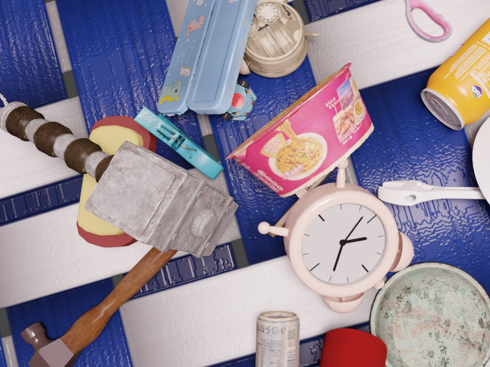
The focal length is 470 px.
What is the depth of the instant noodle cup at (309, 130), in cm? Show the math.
Edge pixels: (227, 158), (350, 64)
Actual span across the view ~ 17.9 cm
Apparent span = sqrt((350 - 227)**2 + (158 - 64)**2) = 155 px
Depth = focal length * actual span / apparent span = 470 * 17.9 / 155 = 54.3 cm
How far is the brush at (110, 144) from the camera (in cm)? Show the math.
Edge pixels: (126, 116), (106, 247)
Actual span across the view ~ 17.3 cm
Apparent span = sqrt((126 - 106)**2 + (247 - 116)**2) = 133 px
Depth = focal length * actual span / apparent span = 470 * 17.3 / 133 = 61.1 cm
